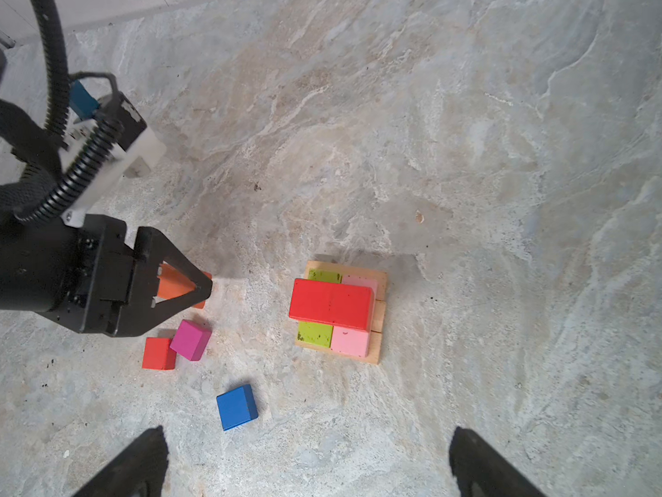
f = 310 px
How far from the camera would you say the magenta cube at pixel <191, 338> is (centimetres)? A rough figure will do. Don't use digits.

Twenty-nine centimetres

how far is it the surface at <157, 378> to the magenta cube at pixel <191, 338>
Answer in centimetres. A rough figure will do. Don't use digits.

Six centimetres

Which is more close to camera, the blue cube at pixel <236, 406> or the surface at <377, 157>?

The blue cube at pixel <236, 406>

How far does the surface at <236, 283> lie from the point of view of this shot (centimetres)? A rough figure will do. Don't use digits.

Thirty-two centimetres

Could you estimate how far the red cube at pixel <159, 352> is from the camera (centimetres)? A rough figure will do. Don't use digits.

Twenty-nine centimetres

